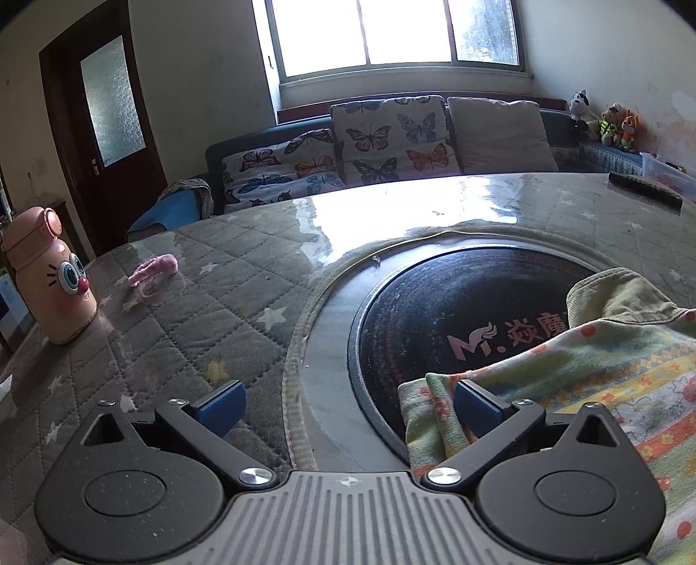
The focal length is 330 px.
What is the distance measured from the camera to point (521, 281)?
9.26 inches

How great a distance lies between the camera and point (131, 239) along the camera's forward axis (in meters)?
1.07

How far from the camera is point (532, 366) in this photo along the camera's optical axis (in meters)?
0.15

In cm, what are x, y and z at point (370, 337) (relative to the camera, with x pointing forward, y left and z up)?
(21.3, -1.3, -2.2)

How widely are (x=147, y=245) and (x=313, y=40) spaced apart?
2397mm

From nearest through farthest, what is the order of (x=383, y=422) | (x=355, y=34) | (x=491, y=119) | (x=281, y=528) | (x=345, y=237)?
(x=281, y=528), (x=383, y=422), (x=345, y=237), (x=491, y=119), (x=355, y=34)

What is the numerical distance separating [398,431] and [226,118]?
1.95 metres

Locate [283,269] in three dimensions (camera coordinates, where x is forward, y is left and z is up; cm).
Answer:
(29.5, 6.3, 3.3)

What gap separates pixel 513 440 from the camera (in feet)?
0.24

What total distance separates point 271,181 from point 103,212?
1.64 meters

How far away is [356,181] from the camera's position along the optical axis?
154.5 cm

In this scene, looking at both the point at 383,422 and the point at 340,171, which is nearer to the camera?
the point at 383,422

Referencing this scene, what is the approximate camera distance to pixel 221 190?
1537mm

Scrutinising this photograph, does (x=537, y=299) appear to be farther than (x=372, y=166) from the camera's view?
No

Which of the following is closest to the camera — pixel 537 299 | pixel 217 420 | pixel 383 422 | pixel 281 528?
pixel 281 528

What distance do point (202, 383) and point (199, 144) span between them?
6.257 feet

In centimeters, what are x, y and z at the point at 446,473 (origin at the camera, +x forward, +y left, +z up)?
(6.1, -2.0, -3.6)

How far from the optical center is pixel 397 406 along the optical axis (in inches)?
6.57

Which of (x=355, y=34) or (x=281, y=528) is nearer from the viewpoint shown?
(x=281, y=528)

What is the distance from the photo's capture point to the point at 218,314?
252mm

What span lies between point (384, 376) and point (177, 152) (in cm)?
202.7

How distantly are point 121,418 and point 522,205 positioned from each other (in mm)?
423

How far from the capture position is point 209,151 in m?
1.54
